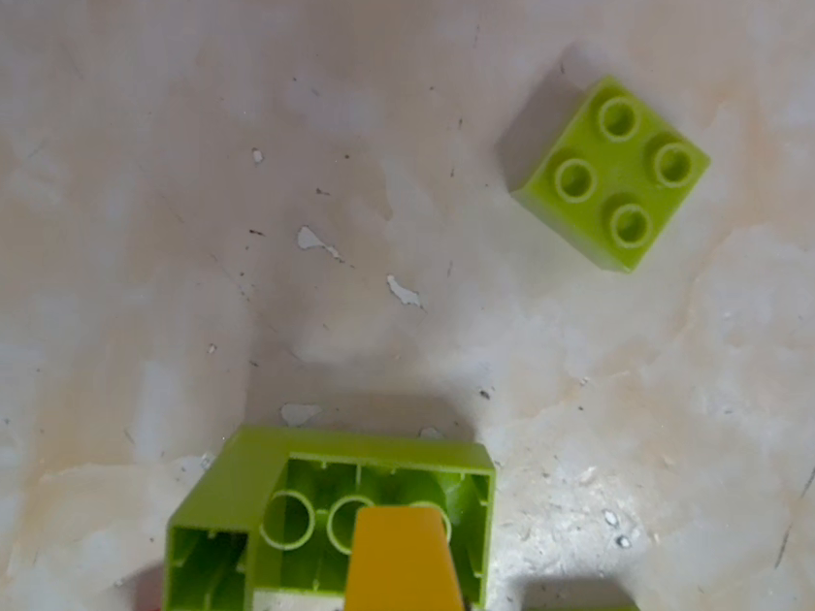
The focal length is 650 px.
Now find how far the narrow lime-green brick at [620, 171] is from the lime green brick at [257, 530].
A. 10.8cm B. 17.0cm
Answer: A.
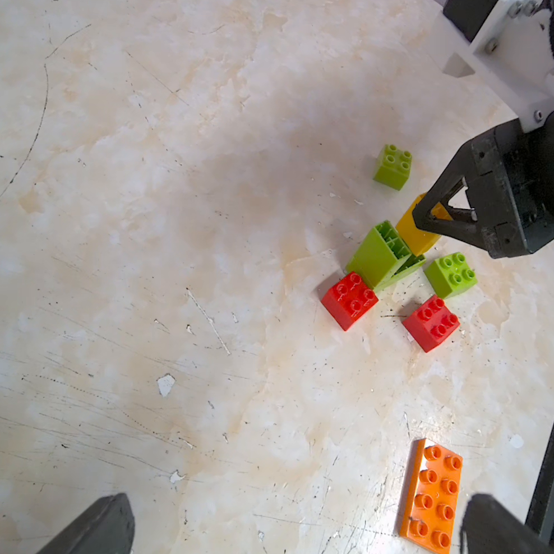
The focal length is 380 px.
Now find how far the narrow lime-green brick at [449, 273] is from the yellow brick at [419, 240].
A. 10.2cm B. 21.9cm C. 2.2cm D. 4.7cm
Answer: D.
